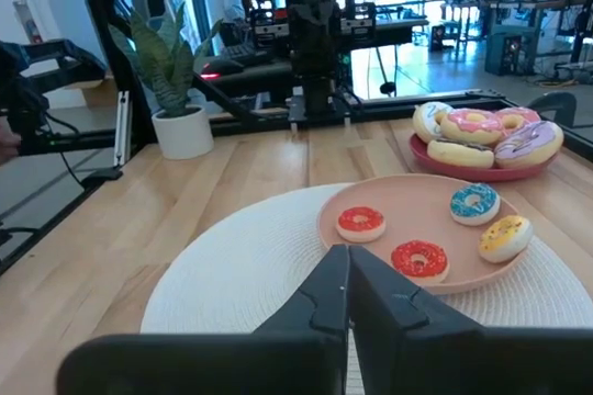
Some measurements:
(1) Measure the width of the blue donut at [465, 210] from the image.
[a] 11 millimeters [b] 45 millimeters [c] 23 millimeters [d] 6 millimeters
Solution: b
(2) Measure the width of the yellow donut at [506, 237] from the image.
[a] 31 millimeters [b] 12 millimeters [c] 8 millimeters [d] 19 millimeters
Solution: a
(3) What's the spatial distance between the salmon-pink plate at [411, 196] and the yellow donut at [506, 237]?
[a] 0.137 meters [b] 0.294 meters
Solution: a
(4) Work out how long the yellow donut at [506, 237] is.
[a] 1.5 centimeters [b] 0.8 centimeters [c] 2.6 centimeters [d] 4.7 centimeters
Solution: d
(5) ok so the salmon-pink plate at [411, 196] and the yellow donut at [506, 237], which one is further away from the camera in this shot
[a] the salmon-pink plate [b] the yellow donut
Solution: a
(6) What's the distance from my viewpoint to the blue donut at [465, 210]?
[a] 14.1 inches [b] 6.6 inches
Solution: a
